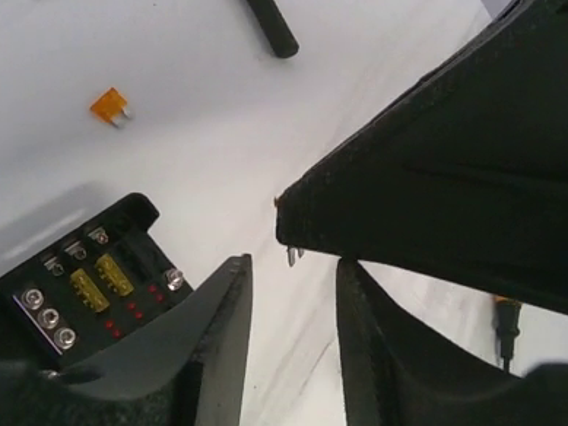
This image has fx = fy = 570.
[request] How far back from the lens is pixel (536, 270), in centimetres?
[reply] 12.3 cm
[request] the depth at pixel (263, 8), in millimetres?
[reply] 390 mm
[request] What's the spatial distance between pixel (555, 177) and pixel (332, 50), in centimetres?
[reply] 33.9 cm
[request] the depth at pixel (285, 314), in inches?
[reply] 12.6 in
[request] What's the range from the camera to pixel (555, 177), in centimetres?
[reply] 11.5 cm
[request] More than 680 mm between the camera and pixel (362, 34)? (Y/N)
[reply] N
